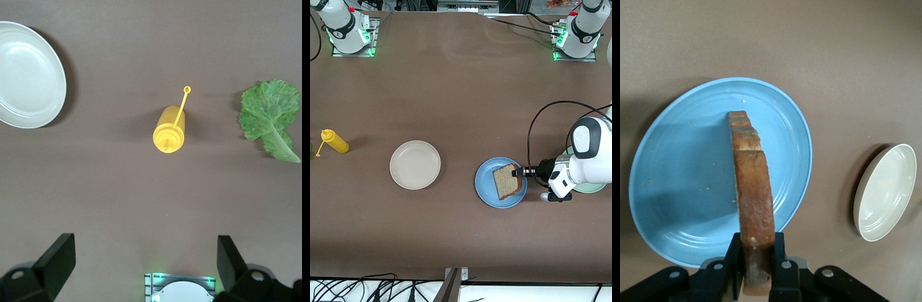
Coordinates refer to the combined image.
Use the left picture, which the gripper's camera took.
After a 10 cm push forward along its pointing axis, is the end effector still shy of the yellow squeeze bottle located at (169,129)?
yes
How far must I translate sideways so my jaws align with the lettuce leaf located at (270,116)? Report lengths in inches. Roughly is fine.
8 to the right
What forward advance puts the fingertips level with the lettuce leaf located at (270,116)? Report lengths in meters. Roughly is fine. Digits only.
0.30
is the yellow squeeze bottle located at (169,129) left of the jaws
no
